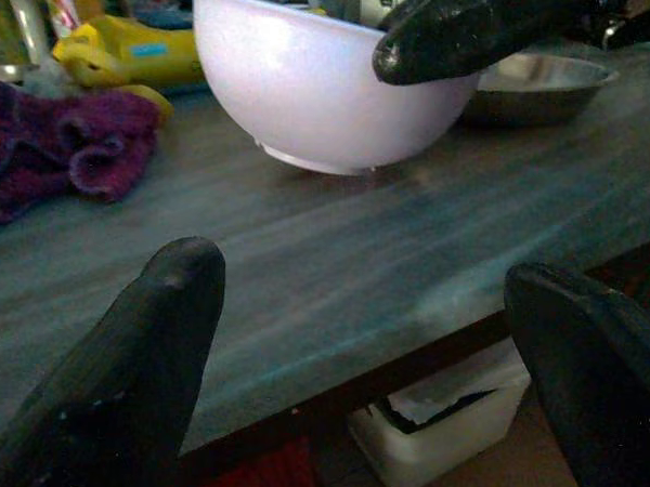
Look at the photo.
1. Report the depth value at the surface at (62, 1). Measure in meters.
0.45 meters or so.
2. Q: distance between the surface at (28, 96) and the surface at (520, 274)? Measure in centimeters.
My estimate is 26 centimeters.
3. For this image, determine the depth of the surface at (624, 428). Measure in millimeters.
The camera is 62 millimeters from the surface at (624, 428).
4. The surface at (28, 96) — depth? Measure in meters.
I'd say 0.24 meters.
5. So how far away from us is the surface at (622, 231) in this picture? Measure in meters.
Around 0.18 meters.
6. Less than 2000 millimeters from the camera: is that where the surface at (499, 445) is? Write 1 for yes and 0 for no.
1
